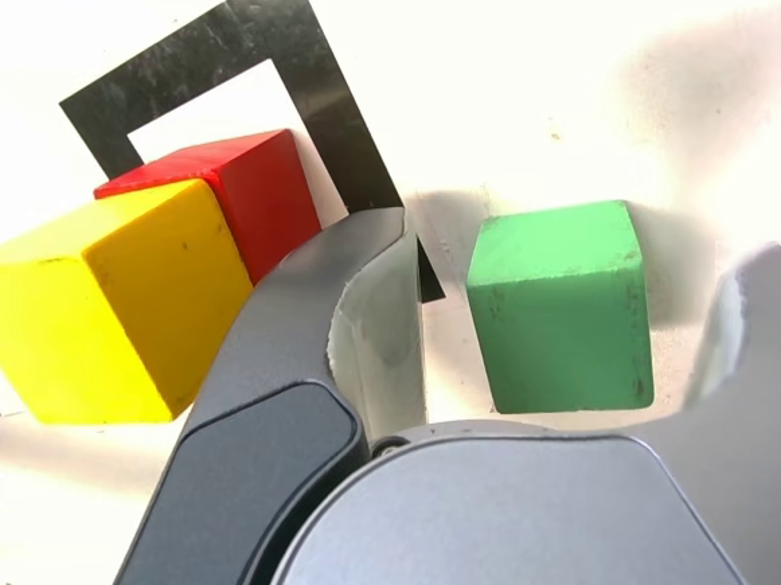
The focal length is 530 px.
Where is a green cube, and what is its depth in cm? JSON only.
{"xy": [558, 304], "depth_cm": 11.7}
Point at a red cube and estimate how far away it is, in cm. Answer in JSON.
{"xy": [258, 188], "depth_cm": 14.1}
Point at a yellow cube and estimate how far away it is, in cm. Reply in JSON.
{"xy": [105, 295], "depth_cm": 9.5}
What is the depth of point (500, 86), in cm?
14.0
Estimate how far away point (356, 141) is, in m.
0.157
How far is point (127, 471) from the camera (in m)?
0.273
